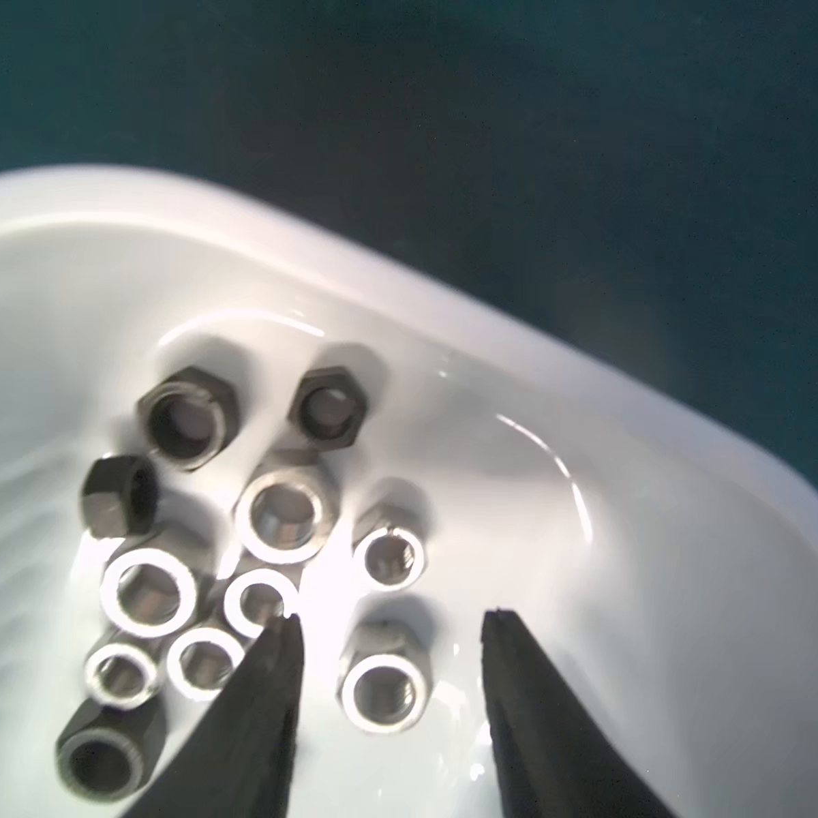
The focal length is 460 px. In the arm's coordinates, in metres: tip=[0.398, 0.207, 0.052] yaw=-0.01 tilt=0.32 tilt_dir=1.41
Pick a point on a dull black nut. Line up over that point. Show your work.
Dull black nut: pixel (120, 489)
Where the gripper would land: (392, 585)
Offset right in the image ≈ -0.064 m
Offset up in the image ≈ 0.028 m
Image right, in the arm's axes = (cos(yaw), sin(yaw)) = (cos(-0.01), sin(-0.01)) = (1.000, -0.010)
Image up, in the arm's axes = (-sin(yaw), cos(yaw)) = (0.010, 1.000)
Move = offset right * image right + offset up * image up = -0.064 * (1.000, -0.010) + 0.028 * (0.010, 1.000) = (-0.064, 0.029) m
Target = tip + move = (0.398, 0.207) + (-0.064, 0.029) = (0.334, 0.236) m
Distance to move = sqrt((-0.064)^2 + 0.029^2) = 0.070 m
Lined up to begin with (within 0.02 m)? 0.070 >= 0.02, so no
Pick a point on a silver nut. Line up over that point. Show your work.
Silver nut: pixel (384, 688)
Where the gripper would land: (392, 585)
Offset right in the image ≈ -0.002 m
Offset up in the image ≈ -0.031 m
Image right, in the arm's axes = (cos(yaw), sin(yaw)) = (cos(-0.01), sin(-0.01)) = (1.000, -0.010)
Image up, in the arm's axes = (-sin(yaw), cos(yaw)) = (0.010, 1.000)
Move = offset right * image right + offset up * image up = -0.002 * (1.000, -0.010) + (-0.031) * (0.010, 1.000) = (-0.002, -0.031) m
Target = tip + move = (0.398, 0.207) + (-0.002, -0.031) = (0.396, 0.176) m
Distance to move = sqrt((-0.002)^2 + (-0.031)^2) = 0.031 m
Lined up to begin with (within 0.02 m)? 0.031 >= 0.02, so no
